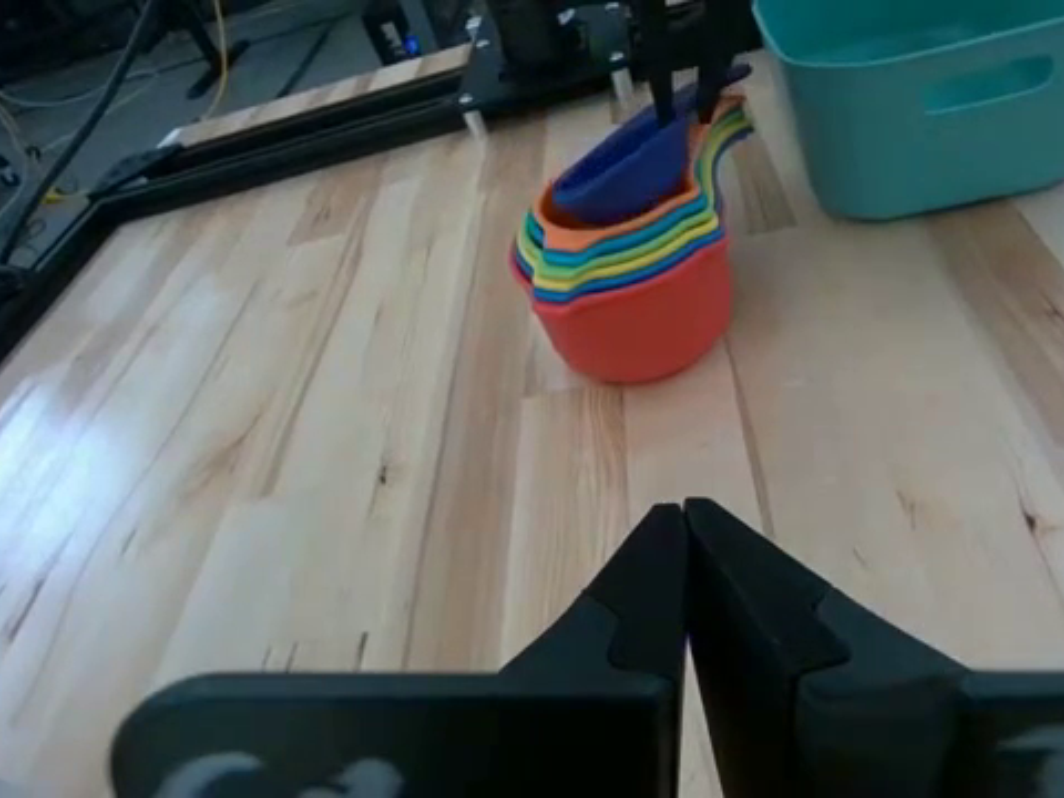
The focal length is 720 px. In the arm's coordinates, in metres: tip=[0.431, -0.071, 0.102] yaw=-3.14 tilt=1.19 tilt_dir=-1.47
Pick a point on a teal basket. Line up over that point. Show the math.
Teal basket: pixel (938, 89)
Spot straight below the gripper: (753, 784)
Offset right in the picture ≈ 0.108 m
Offset up in the picture ≈ 0.213 m
Picture right, in the arm's axes = (cos(yaw), sin(yaw)) = (cos(-3.14), sin(-3.14)) = (-1.000, -0.002)
Picture up, in the arm's axes = (-sin(yaw), cos(yaw)) = (0.002, -1.000)
Move = offset right × picture right + offset up × picture up = 0.108 × (-1.000, -0.002) + 0.213 × (0.002, -1.000) = (-0.108, -0.213) m
New position = tip + move = (0.431, -0.071) + (-0.108, -0.213) = (0.323, -0.284) m
Length of the move = √((-0.108)² + (-0.213)²) = 0.239 m
Already lined up (within 0.02 m)? 0.239 ≥ 0.02, so no
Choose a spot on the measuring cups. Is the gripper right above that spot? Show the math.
Measuring cups: pixel (628, 264)
Spot straight below the gripper: (753, 784)
Offset right in the picture ≈ -0.015 m
Offset up in the picture ≈ 0.146 m
Picture right, in the arm's axes = (cos(yaw), sin(yaw)) = (cos(-3.14), sin(-3.14)) = (-1.000, -0.002)
Picture up, in the arm's axes = (-sin(yaw), cos(yaw)) = (0.002, -1.000)
Move = offset right × picture right + offset up × picture up = -0.015 × (-1.000, -0.002) + 0.146 × (0.002, -1.000) = (0.015, -0.146) m
New position = tip + move = (0.431, -0.071) + (0.015, -0.146) = (0.446, -0.217) m
Length of the move = √(0.015² + (-0.146)²) = 0.147 m
Lined up (within 0.02 m)? 0.147 ≥ 0.02, so no
